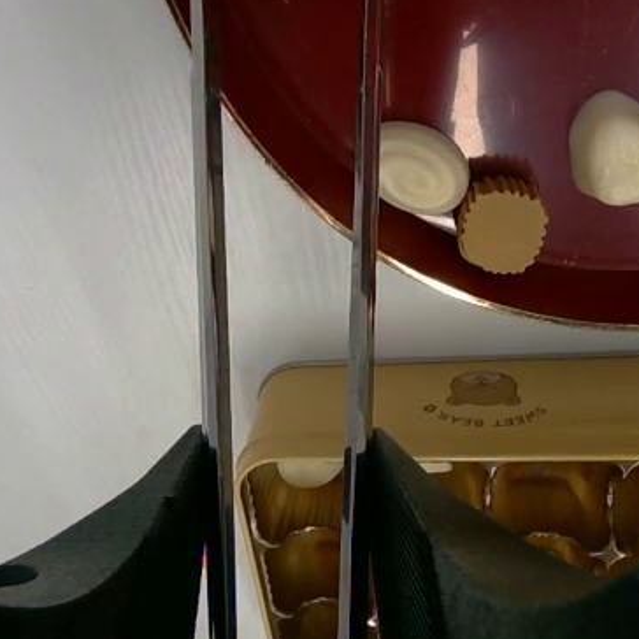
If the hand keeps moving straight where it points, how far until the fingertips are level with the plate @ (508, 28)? The plate @ (508, 28) is 12.3 cm ahead.
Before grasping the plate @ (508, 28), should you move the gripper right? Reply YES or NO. YES
